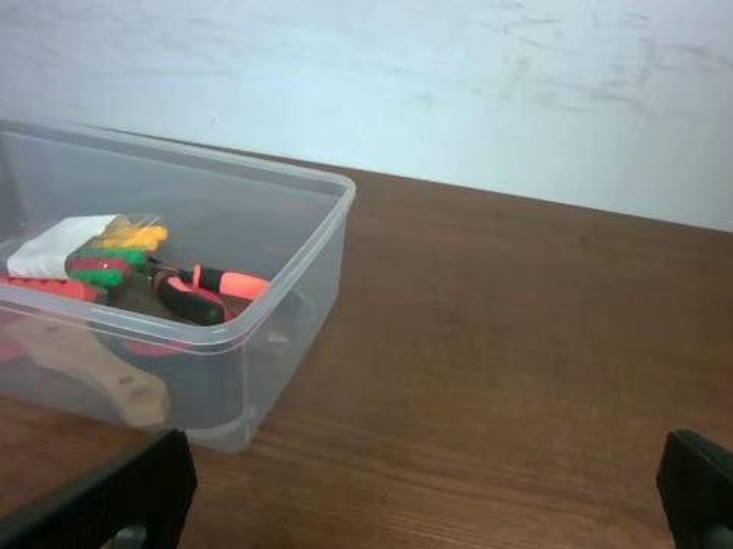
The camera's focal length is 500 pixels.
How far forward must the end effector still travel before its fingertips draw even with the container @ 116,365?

12.5 centimeters

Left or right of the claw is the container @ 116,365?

left

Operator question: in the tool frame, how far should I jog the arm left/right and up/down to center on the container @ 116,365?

left 14.9 centimeters, then down 6.8 centimeters

